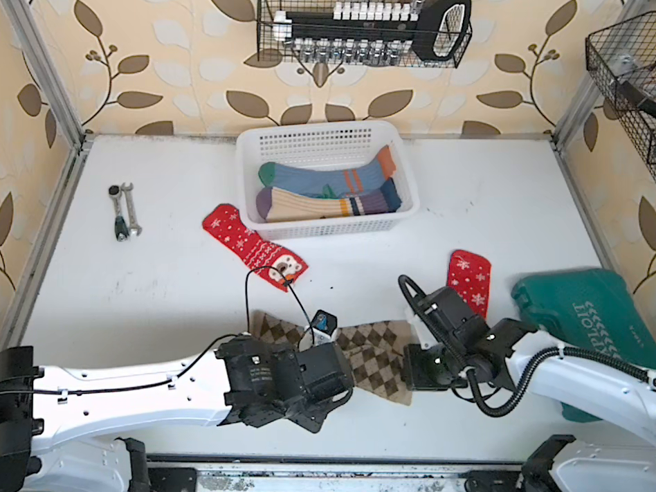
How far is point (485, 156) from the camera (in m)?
1.22
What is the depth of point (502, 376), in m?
0.62
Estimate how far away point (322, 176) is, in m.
1.14
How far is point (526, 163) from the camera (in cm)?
118.8
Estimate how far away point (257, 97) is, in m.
1.19
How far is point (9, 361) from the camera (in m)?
0.44
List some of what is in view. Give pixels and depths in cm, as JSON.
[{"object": "blue striped sock", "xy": [381, 166], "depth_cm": 110.1}, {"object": "black socket set holder", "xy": [439, 24], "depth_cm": 85.2}, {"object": "white plastic basket", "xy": [294, 180], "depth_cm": 112.5}, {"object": "green handled ratchet wrench", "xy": [122, 231], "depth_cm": 104.6}, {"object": "silver wrench", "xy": [126, 189], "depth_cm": 113.1}]
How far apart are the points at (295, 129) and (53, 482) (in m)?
0.77
